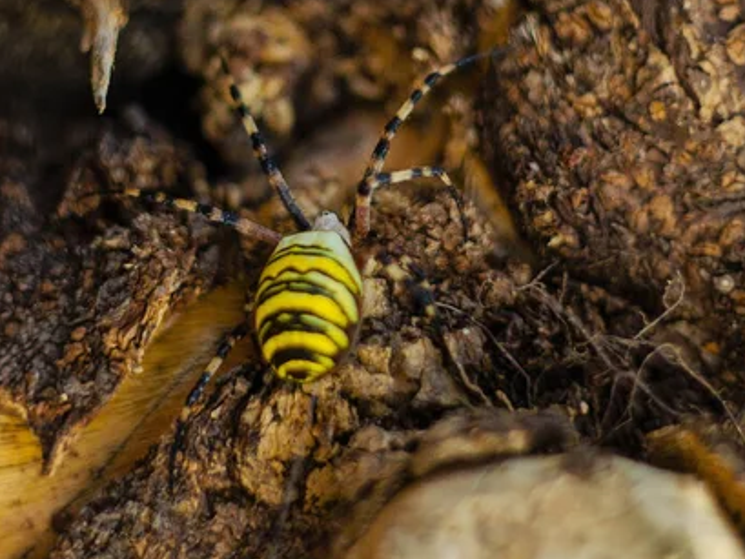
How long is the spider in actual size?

Somewhere around 1.5 in.

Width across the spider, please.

Maybe 0.8 in.

